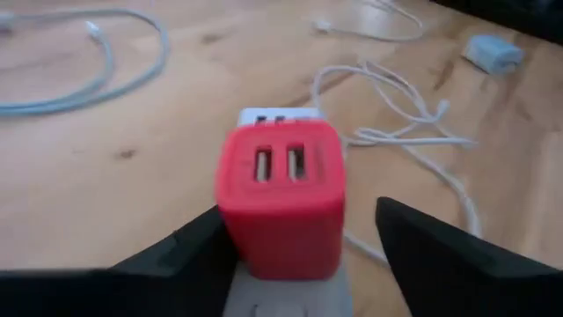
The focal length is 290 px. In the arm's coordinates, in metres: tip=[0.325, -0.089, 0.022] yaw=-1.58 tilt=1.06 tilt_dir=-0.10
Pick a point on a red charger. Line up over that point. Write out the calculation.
Red charger: at (281, 198)
Going straight down, the gripper lands at: (310, 210)
Error right in the picture ≈ -0.016 m
Error up in the picture ≈ -0.017 m, ignoring height (the point only appears above the landing spot because of the viewpoint)
Picture right, in the arm's axes = (cos(yaw), sin(yaw)) = (cos(-1.58), sin(-1.58)) = (-0.009, -1.000)
Picture up, in the arm's axes = (-sin(yaw), cos(yaw)) = (1.000, -0.009)
Move = error right × picture right + error up × picture up = -0.016 × (-0.009, -1.000) + (-0.017) × (1.000, -0.009) = (-0.017, 0.016) m
Target = tip + move = (0.325, -0.089) + (-0.017, 0.016) = (0.308, -0.073) m
Length of the move = √((-0.017)² + 0.016²) = 0.023 m
Lined up before the move (within 0.02 m)? 0.023 ≥ 0.02, so no
